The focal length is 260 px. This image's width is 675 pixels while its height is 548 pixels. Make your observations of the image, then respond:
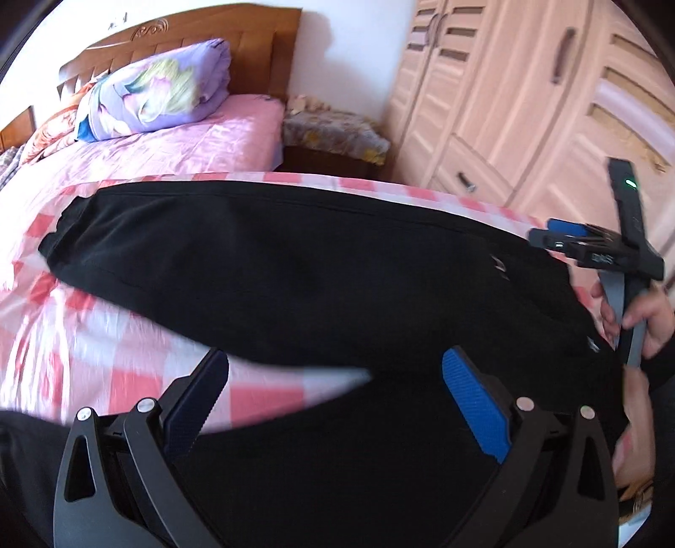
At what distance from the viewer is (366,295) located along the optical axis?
226 millimetres

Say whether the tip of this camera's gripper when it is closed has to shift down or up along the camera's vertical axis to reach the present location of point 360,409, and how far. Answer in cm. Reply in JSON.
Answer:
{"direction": "down", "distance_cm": 6.0}

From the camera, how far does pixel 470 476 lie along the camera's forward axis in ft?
0.470

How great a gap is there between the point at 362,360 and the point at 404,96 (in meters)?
1.424

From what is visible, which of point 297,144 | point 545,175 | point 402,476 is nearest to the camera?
point 402,476

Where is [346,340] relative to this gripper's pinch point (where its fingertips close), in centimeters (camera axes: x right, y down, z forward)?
(0.8, 1.1, 5.9)

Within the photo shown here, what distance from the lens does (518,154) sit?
521 mm

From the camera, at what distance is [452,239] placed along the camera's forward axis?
12.05 inches

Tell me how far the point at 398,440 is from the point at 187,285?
21.4 centimetres

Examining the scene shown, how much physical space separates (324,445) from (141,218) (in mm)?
313

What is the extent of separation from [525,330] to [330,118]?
1.377 metres

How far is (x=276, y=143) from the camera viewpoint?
911mm

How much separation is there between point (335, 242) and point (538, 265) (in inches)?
12.93

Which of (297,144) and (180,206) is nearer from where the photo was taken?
(180,206)

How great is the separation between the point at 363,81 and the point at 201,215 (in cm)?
150.9

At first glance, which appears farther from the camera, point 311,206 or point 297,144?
point 297,144

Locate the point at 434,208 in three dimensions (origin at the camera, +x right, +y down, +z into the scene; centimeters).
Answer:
(15.6, -11.1, 38.2)

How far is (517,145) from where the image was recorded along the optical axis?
1.699ft

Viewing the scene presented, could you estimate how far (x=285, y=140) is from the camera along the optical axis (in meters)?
1.151

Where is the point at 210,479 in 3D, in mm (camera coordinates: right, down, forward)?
(-86, 137, 122)

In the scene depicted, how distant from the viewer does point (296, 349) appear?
0.182 meters

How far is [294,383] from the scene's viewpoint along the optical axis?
7.04 inches

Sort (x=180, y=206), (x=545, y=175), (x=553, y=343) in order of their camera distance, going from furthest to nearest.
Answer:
(x=545, y=175) > (x=180, y=206) > (x=553, y=343)

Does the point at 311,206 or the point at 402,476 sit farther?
the point at 311,206

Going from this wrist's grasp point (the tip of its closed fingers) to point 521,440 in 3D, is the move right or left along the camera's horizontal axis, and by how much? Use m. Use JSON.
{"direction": "right", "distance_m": 0.051}

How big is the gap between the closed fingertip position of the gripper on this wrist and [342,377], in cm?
6.8

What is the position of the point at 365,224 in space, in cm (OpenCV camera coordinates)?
(3.3, -6.1, 28.7)
